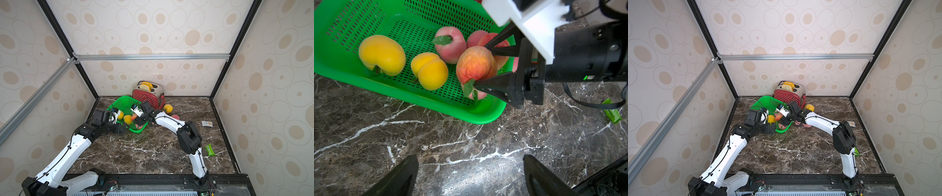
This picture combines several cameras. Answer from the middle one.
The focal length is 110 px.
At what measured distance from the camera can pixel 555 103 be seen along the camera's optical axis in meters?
0.38

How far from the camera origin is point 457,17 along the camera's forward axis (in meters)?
0.30

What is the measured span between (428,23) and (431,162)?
358 mm

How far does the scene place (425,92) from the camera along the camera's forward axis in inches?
11.35

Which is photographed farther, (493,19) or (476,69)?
(476,69)

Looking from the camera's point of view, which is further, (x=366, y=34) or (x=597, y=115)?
(x=597, y=115)

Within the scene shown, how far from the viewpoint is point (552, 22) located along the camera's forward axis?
100 millimetres

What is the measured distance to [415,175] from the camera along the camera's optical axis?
0.09 meters

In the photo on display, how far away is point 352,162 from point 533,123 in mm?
467

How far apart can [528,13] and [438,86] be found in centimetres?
20.4

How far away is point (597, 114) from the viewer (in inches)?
16.38

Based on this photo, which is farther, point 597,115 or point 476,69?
point 597,115

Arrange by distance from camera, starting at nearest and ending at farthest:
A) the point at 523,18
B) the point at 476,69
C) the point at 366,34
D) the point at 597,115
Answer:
1. the point at 523,18
2. the point at 476,69
3. the point at 366,34
4. the point at 597,115

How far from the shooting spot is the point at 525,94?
0.14m

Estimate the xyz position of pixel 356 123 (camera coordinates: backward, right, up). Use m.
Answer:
(-0.248, -0.255, -0.054)

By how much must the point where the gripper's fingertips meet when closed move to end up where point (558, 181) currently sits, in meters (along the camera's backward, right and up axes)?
(0.030, 0.052, 0.004)

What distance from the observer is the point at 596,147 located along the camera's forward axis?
38.3cm

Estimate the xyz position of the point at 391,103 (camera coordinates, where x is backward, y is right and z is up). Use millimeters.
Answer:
(-272, -194, -12)

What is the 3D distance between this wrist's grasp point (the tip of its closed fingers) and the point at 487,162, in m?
0.23

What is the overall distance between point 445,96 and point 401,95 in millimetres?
122

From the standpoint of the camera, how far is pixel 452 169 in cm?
27.1

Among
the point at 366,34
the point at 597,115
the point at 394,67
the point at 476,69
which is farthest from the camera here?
the point at 597,115

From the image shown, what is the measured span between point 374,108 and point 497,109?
28.5 centimetres

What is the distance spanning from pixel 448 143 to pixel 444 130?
31 millimetres

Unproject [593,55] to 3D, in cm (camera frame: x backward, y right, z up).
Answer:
(-10.6, 11.9, 3.9)

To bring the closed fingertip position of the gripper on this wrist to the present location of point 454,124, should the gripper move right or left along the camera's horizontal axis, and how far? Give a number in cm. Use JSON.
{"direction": "left", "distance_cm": 4.1}

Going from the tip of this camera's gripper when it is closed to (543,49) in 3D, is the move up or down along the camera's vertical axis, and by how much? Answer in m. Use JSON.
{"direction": "up", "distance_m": 0.094}
